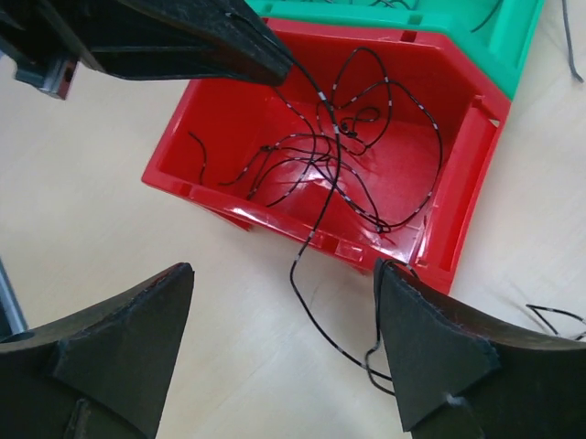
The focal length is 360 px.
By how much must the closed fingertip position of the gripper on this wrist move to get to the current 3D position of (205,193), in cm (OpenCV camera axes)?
(-4.3, -3.5, 4.7)

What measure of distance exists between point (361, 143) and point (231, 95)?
0.317 ft

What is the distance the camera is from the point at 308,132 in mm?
272

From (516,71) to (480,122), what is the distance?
43 mm

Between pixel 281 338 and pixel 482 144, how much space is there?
0.169m

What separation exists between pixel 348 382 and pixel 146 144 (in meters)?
0.260

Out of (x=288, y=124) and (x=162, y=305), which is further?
(x=288, y=124)

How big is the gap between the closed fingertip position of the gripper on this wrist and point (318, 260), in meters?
0.099

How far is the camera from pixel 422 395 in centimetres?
9.2

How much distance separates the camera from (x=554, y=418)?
5.0 centimetres

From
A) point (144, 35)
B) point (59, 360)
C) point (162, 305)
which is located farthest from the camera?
point (144, 35)

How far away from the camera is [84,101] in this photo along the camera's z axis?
0.370 meters

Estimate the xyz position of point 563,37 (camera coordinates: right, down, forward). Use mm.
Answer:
(174, -119, 232)

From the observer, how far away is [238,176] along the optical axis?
0.278m

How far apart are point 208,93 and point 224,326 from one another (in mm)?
159

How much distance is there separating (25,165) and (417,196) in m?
0.389

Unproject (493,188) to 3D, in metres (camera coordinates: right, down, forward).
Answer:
(0.122, -0.021, 0.222)

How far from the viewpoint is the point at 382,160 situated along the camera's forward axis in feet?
0.812

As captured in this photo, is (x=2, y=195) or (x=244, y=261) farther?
(x=2, y=195)

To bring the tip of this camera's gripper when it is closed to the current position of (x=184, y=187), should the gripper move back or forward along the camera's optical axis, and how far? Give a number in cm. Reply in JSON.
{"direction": "forward", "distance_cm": 5.2}

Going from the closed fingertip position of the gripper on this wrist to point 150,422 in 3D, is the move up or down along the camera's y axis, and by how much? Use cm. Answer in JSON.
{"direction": "down", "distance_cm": 3.9}

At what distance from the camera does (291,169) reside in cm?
26.9

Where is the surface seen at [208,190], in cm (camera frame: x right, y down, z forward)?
(-4.7, -1.7, 19.7)

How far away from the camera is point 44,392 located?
0.061 metres

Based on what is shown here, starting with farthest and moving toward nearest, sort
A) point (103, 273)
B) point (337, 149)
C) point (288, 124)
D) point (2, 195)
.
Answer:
1. point (2, 195)
2. point (103, 273)
3. point (288, 124)
4. point (337, 149)

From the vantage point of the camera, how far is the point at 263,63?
15.5 cm

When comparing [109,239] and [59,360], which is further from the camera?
[109,239]
